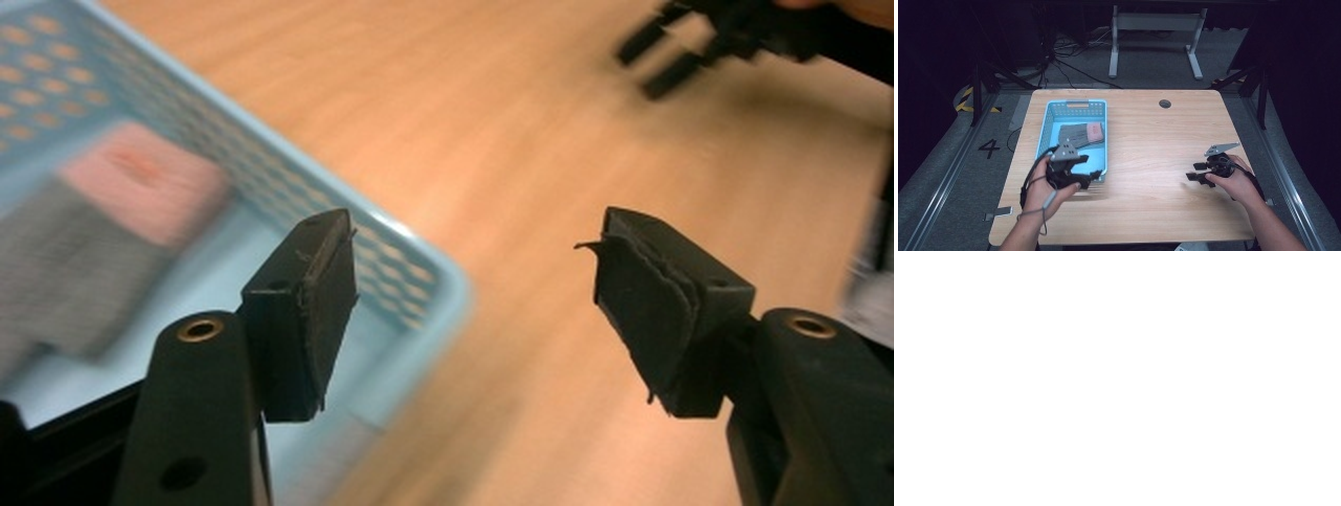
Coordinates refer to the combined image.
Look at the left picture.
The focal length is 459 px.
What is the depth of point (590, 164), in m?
0.33
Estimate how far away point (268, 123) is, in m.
0.33
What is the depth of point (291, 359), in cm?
7.6
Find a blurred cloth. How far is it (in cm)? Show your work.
Position in the image: (109, 225)
Edges: (23, 201), (141, 300)
Size in the image = √((141 - 23)² + (300 - 201)²) = 154 px
True size ≈ 7.9 cm
Depth = focal length × true size / size in the image = 459 × 7.9 / 154 = 23.5 cm
